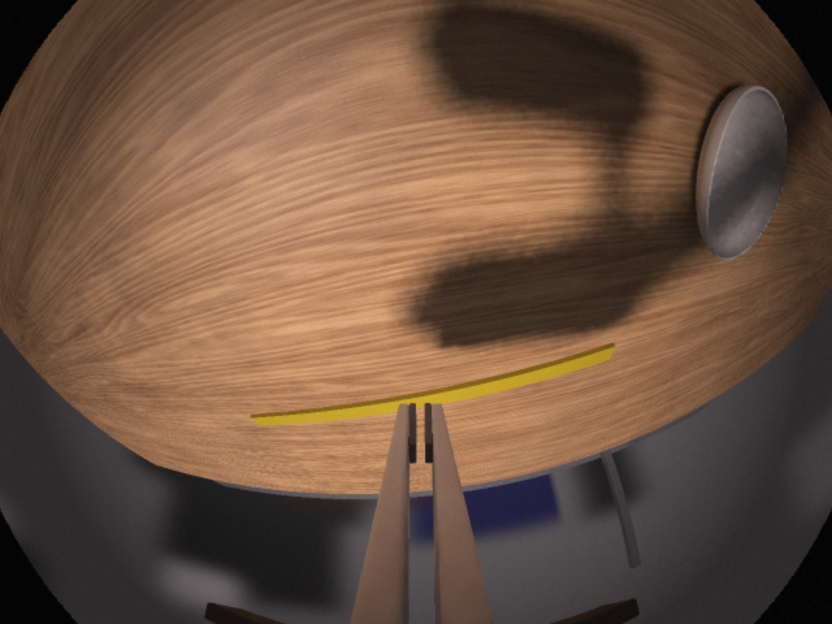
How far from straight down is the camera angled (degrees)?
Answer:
43°
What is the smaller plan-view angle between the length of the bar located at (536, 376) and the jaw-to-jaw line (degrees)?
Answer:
15°
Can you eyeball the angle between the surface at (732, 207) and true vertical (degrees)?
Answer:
90°
